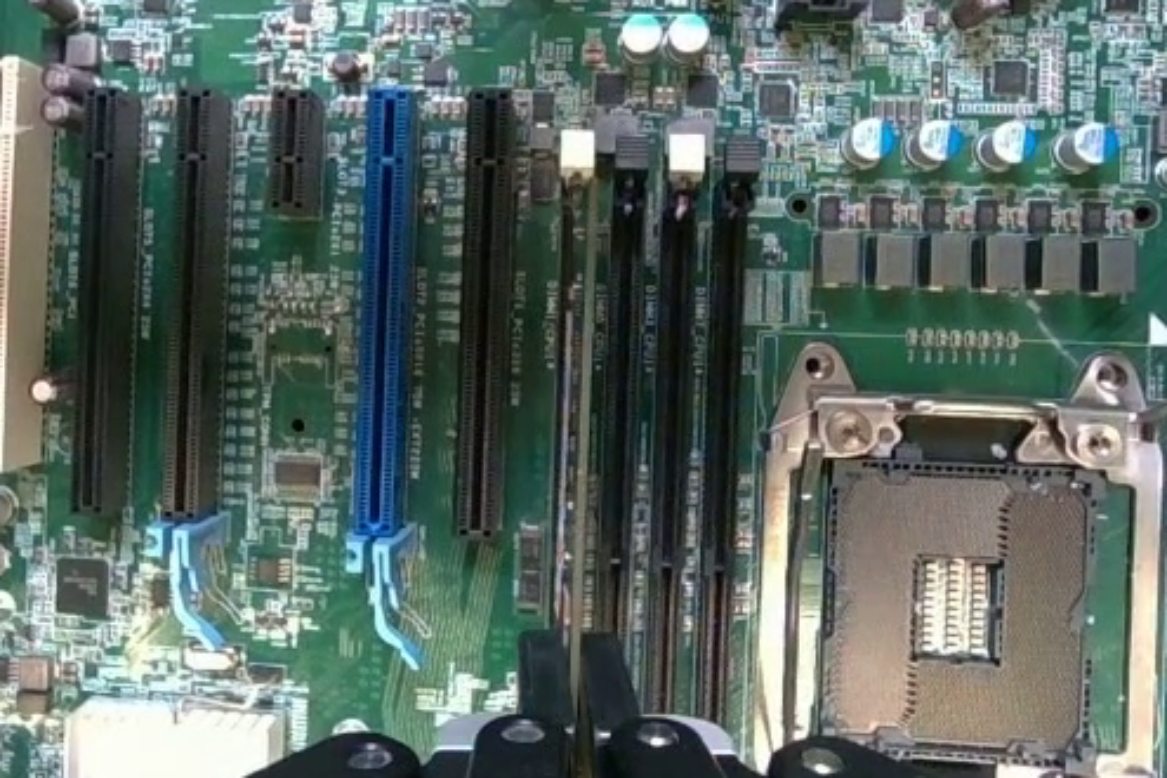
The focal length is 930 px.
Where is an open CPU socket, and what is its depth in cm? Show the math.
Pixel: (958, 595)
Edge pixels: (759, 590), (1157, 603)
Size in the image = √((1157 - 759)² + (603 - 590)²) = 398 px
Real size ≈ 7.7 cm
Distance = focal length × real size / size in the image = 930 × 7.7 / 398 = 18.0 cm
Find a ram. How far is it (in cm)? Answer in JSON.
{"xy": [576, 418], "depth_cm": 19.0}
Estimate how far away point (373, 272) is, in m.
0.189
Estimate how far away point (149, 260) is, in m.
0.201
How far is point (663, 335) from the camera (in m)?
0.188
